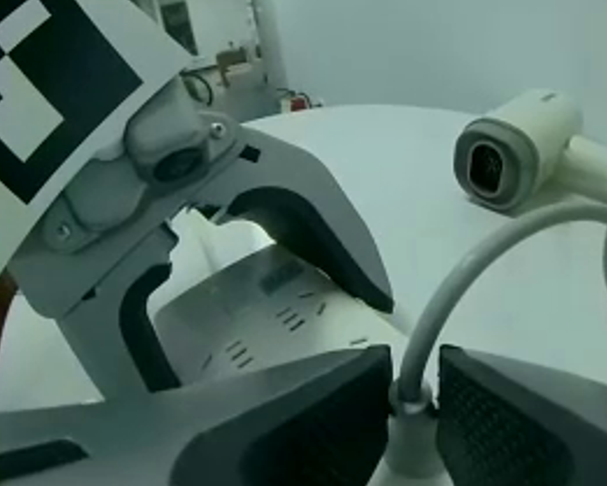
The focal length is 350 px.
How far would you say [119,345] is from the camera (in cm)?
13.2

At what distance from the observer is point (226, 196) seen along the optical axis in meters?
0.147

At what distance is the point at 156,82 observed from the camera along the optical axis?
104mm

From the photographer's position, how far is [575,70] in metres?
0.255

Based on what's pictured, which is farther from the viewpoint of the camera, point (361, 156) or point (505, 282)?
point (361, 156)

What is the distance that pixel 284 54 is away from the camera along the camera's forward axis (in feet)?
7.148

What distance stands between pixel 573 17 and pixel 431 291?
0.312 meters

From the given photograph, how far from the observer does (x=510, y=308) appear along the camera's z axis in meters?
0.177

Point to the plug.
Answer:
(408, 466)

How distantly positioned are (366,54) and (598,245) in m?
0.841

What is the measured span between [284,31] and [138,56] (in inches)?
87.66

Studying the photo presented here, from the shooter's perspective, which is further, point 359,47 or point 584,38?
point 359,47

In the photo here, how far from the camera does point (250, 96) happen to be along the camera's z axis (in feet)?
12.038

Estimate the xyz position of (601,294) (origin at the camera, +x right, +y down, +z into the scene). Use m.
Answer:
(0.167, 0.039, 0.157)

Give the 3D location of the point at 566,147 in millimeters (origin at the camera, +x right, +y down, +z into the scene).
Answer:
(203, -69, 214)

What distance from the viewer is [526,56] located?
0.316 meters

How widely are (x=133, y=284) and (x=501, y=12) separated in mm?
466

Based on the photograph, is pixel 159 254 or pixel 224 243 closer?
pixel 159 254
